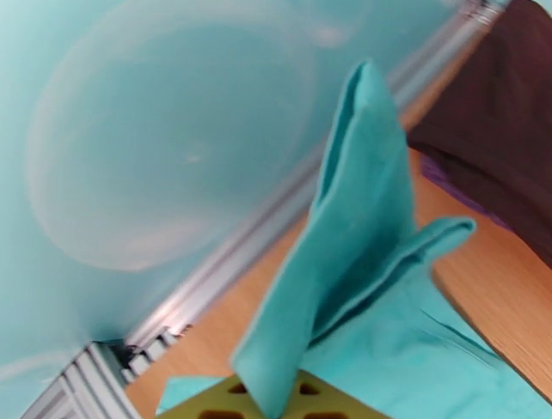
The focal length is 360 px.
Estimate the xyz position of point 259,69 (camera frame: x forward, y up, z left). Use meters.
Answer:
(0.286, 0.116, 0.014)

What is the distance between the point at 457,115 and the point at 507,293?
176 mm

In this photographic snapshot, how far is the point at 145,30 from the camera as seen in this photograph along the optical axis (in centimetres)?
19.3

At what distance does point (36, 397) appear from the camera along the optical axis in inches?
13.68

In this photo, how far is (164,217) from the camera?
0.32 m

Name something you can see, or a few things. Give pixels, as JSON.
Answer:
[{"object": "trousers", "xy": [358, 227]}]

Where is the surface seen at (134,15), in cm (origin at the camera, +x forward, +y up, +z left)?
(18.1, 11.6, 8.5)

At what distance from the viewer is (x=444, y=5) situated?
0.41 m

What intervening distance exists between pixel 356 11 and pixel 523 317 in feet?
1.10

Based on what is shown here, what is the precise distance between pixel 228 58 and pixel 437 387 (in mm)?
323

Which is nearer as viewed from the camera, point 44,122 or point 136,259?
point 44,122

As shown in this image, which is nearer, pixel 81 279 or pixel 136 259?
pixel 81 279

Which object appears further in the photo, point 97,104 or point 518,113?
point 518,113

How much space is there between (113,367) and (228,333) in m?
0.15

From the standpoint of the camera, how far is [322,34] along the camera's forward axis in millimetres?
305

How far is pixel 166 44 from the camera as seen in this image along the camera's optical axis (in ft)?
0.69

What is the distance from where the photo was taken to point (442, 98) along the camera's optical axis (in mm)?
321

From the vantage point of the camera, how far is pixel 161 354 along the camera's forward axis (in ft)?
1.11
